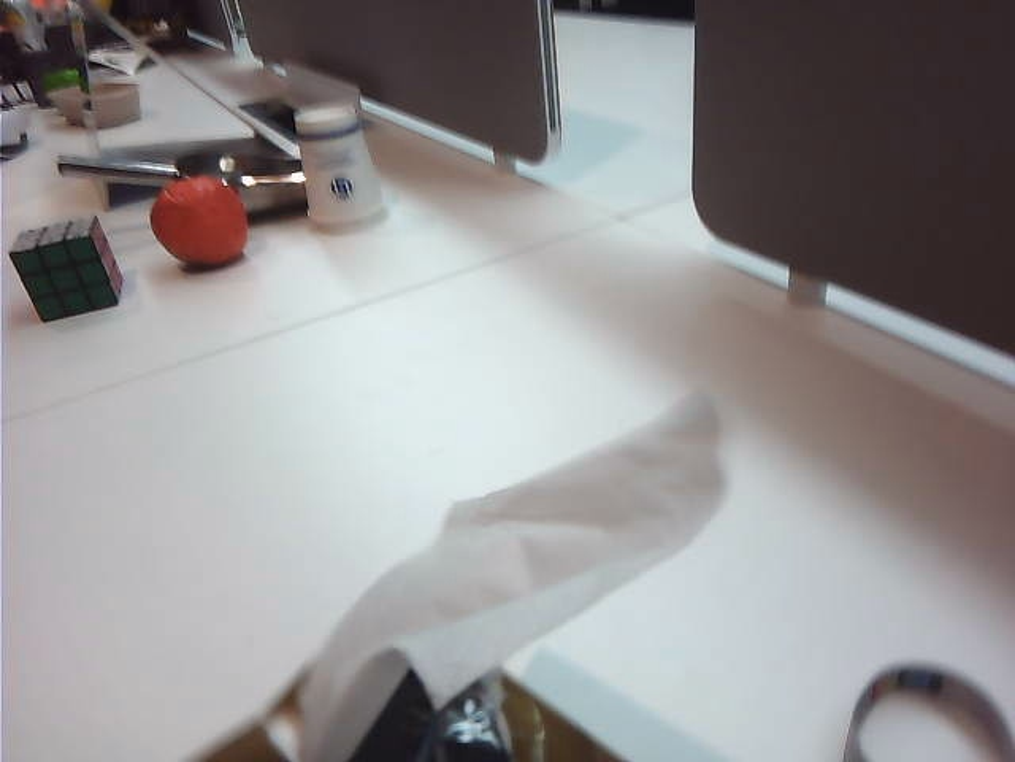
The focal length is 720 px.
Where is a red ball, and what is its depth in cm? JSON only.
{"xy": [199, 218], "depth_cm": 58.8}
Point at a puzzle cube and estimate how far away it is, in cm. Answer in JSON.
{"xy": [65, 267], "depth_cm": 55.1}
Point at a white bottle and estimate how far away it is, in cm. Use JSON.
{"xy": [335, 161], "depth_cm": 63.8}
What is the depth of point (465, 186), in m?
0.748
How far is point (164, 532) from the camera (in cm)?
34.9
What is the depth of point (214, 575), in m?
0.323
